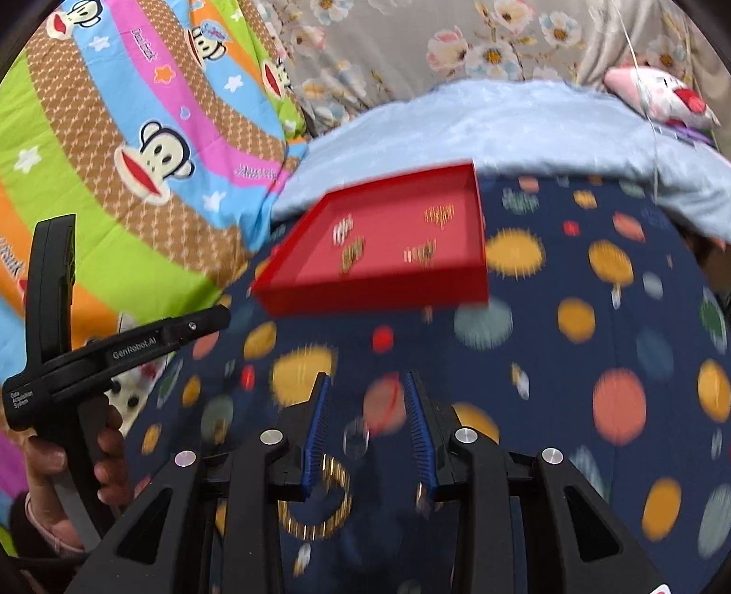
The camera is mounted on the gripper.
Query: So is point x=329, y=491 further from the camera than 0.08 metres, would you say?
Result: yes
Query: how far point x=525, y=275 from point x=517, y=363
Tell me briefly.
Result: The estimated distance from point x=517, y=363 to point x=525, y=275 is 0.096 metres.
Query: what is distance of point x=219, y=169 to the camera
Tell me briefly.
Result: Point x=219, y=169 has a depth from the camera of 0.600 metres.
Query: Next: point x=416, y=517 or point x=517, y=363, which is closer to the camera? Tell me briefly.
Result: Of point x=416, y=517 and point x=517, y=363, nearest the camera position is point x=416, y=517.
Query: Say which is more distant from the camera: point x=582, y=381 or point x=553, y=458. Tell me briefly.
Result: Measured from the camera, the farther of point x=582, y=381 and point x=553, y=458 is point x=582, y=381.
